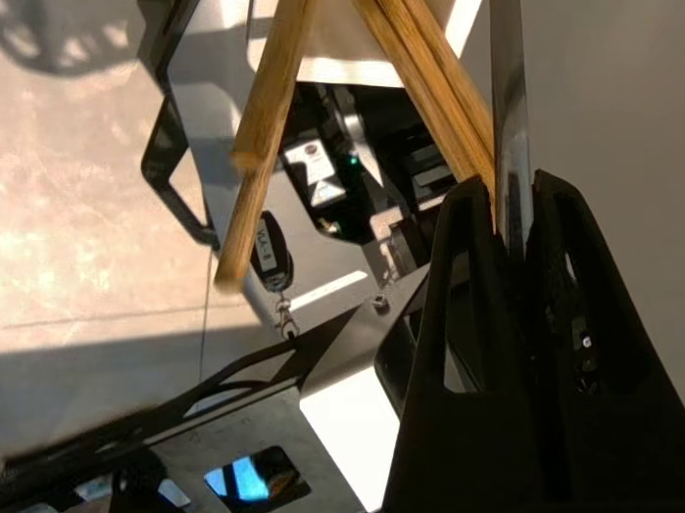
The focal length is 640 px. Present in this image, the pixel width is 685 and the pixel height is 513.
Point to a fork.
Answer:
(509, 94)

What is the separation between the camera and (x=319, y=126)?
72.0 centimetres

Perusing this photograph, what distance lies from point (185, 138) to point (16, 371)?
0.783 metres

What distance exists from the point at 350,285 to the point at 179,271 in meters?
0.402

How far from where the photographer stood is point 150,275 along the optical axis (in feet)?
3.770

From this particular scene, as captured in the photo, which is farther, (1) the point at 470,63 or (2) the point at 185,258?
(2) the point at 185,258

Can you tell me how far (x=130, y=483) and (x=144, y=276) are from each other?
74.9 centimetres

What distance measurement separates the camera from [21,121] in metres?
0.888

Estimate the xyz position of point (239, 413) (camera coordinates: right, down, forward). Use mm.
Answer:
(-62, 98, 417)

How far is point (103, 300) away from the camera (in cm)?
116.6

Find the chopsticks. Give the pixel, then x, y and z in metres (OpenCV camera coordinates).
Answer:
(377,17), at (0.013, -0.089, 0.234)

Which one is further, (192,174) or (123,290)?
(123,290)

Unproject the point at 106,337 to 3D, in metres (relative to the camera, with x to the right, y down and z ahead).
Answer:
(-0.416, 0.145, 1.239)

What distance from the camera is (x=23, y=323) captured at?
116.1cm

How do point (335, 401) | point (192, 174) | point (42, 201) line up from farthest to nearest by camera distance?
point (42, 201)
point (192, 174)
point (335, 401)

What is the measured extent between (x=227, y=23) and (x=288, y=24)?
1.318 feet

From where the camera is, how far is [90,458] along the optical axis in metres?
0.444

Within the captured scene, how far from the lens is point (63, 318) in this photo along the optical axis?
117.8 centimetres

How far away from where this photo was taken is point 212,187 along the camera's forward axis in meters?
0.716
